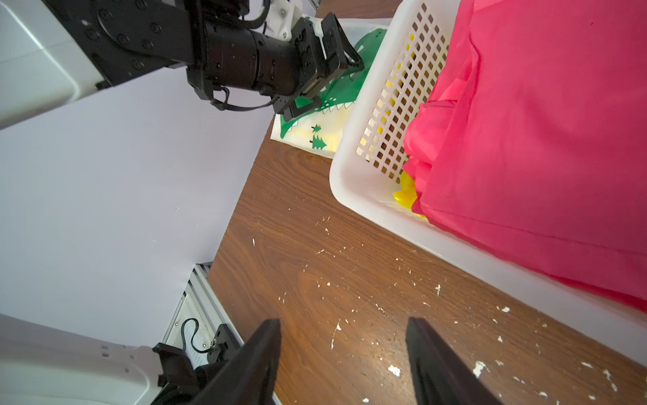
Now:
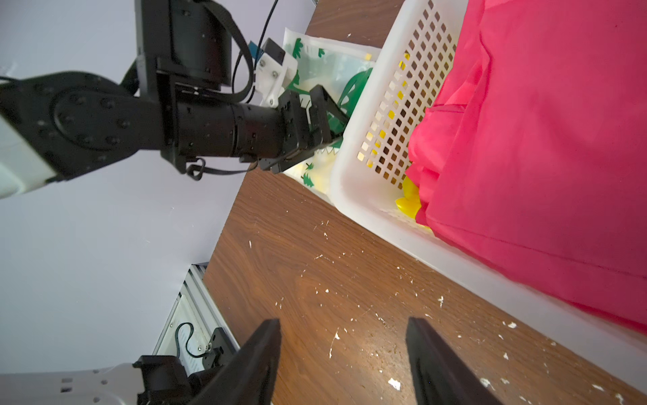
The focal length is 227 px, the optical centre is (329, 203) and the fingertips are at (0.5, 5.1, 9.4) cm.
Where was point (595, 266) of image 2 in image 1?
[573, 242]
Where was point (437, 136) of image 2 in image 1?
[430, 130]
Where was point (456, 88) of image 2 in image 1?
[448, 84]
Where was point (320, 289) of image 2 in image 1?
[322, 282]
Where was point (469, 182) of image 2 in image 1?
[459, 171]
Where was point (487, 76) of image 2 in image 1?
[476, 73]
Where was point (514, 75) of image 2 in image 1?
[500, 71]
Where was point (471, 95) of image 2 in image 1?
[462, 90]
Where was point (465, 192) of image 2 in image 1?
[456, 180]
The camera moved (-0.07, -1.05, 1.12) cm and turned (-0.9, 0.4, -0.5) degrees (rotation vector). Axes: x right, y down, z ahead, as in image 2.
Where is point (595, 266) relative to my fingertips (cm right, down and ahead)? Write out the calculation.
Match in image 1: (573, 242)
Lens distortion: small
With the camera's turn undone = (573, 242) rotated by (0.9, -0.4, 0.5) degrees = (569, 240)
Parallax in x = 569 - 595 = -26 px
Pixels from centre = 569 - 329 = 240 px
Depth = (focal length * move right - pixels from centre * move ahead) / parallax = (227 * (-0.07) - 240 * 1.12) / (-26) = (-15.89 - 268.8) / (-26) = -284.69 / (-26) = 10.9 cm
Right of the camera ≈ 12.8 cm
Down from the camera ≈ 2.9 cm
From the fingertips = (right, down, depth) - fingertips = (12.8, 2.9, 10.9) - (0.5, 5.1, 9.4) = (12.3, -2.2, 1.5) cm
Between the fingers? no
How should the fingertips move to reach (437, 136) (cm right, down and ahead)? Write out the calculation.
Match in image 1: (430, 130)
Lens distortion: small
With the camera's turn undone = (430, 130) rotated by (0.9, -0.4, 0.5) degrees = (429, 127)
Parallax in y = 127 - 136 = -9 px, too small to triangulate
Depth ≈ 19.0 cm
Right of the camera ≈ 9.0 cm
Down from the camera ≈ -5.2 cm
From the fingertips = (right, down, depth) - fingertips = (9.0, -5.2, 19.0) - (0.5, 5.1, 9.4) = (8.5, -10.3, 9.6) cm
Between the fingers? no
